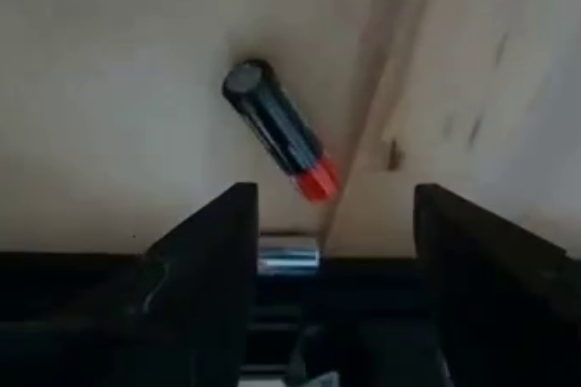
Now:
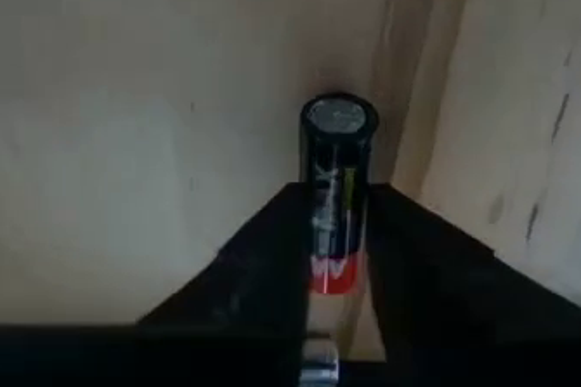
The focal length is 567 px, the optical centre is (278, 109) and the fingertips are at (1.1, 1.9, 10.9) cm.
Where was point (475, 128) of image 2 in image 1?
[440, 57]
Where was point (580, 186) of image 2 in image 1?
[509, 107]
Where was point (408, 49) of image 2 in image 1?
out of view
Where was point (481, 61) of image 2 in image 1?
[449, 5]
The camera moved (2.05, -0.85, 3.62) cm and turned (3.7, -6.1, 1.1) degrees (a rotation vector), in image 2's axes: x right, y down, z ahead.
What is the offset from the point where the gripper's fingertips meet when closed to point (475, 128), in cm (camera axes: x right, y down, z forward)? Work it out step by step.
In image 1: (440, 57)
Lens distortion: small
With the camera's turn undone = (440, 57) rotated by (-3.7, 6.1, -1.1) degrees = (506, 89)
Shift in y = 89 - 128 = -39 px
Pixels from centre = 89 - 109 = -20 px
Depth = (focal length · move down - pixels from centre · move ahead) / shift = (567 · (-0.85) - (-20) · 3.62) / (-39) = (-481.95 - (-72.4)) / (-39) = -409.55 / (-39) = 10.5 cm
Right of the camera = (x - centre x) · depth / focal length = (475 - 278) · 10.5 / 567 = 3.6 cm
Down from the camera = (y - centre y) · depth / focal length = (128 - 109) · 10.5 / 567 = 0.4 cm
From the fingertips = (right, down, depth) - fingertips = (3.6, 0.4, 10.5) - (1.1, 1.9, 10.9) = (2.5, -1.5, -0.4) cm
Would closing now pinch that exact spot? maybe
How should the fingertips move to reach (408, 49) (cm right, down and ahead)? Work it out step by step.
In image 1: out of view, so can't triangulate
Depth by eye ≈ 9.6 cm
Right of the camera = (x - centre x) · depth / focal length = (408 - 278) · 9.6 / 567 = 2.2 cm
Down from the camera = (y - centre y) · depth / focal length = (49 - 109) · 9.6 / 567 = -1.0 cm
From the fingertips = (right, down, depth) - fingertips = (2.2, -1.0, 9.6) - (1.1, 1.9, 10.9) = (1.1, -2.9, -1.3) cm
Would closing now pinch that exact spot? no
